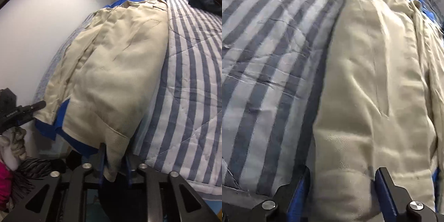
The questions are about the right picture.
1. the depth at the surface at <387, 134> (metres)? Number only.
0.143
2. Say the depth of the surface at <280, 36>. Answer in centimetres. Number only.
14.1
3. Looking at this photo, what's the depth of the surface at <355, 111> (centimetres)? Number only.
12.0
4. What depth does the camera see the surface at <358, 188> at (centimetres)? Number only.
9.8
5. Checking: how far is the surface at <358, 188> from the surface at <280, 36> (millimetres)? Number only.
135
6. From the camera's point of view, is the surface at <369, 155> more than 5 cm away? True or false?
true
